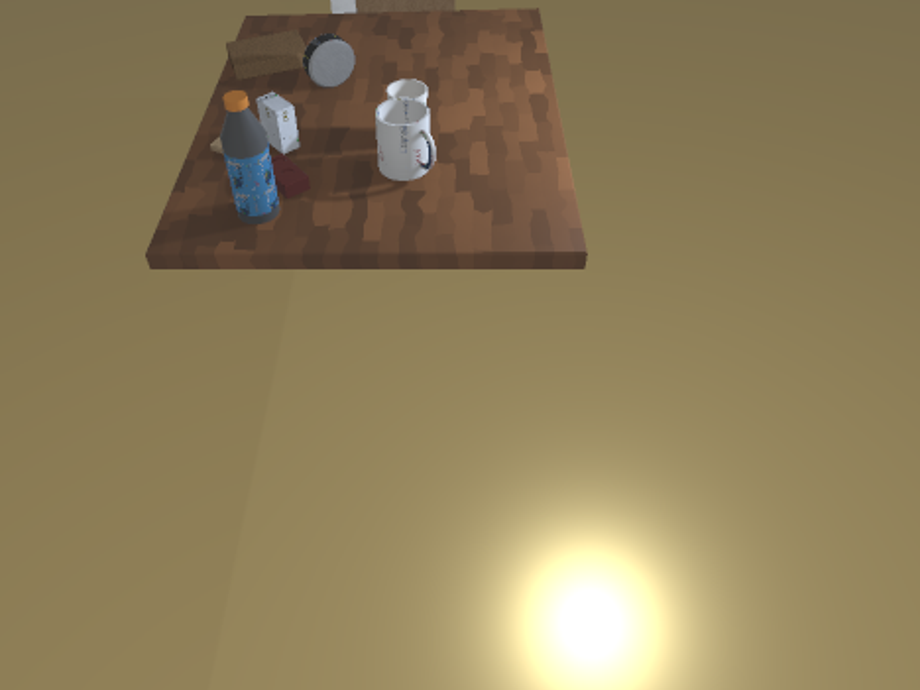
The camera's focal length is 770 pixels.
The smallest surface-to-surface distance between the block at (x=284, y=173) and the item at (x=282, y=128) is 0.03 m.
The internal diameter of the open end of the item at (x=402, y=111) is 0.07 m.
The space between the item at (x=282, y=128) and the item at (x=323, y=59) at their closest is 0.13 m.
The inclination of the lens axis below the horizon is 48 deg.
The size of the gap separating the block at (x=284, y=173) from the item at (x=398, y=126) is 0.11 m.
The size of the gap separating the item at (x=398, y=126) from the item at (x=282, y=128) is 0.14 m.
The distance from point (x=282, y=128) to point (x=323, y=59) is 0.20 m.
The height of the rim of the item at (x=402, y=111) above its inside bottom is 0.09 m.
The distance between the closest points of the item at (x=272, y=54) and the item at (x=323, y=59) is 0.06 m.
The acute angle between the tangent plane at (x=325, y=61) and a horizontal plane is 89 deg.
